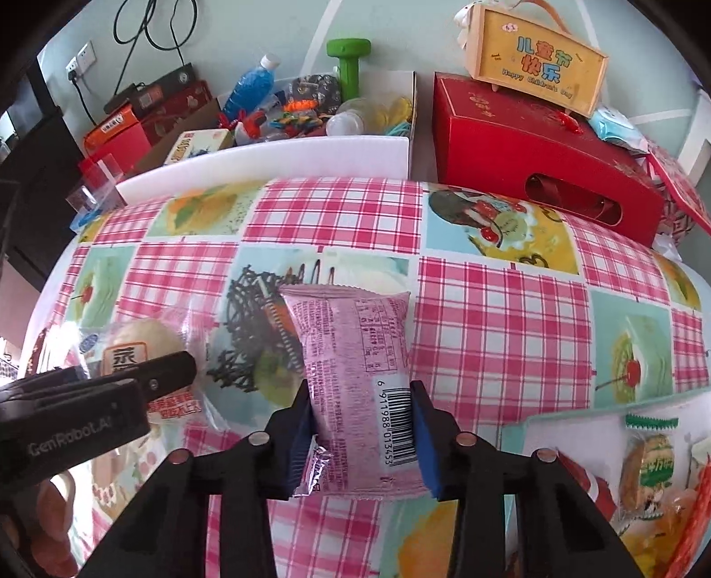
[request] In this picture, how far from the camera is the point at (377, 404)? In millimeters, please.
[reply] around 99 mm
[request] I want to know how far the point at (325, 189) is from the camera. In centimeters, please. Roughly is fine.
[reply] around 20 cm
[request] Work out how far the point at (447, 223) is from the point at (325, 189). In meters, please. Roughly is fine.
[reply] around 0.09 m
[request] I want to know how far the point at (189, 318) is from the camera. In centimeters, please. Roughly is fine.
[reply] around 16 cm
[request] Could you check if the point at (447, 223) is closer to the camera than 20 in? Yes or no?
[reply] yes
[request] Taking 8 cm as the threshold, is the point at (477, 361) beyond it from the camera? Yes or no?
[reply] yes
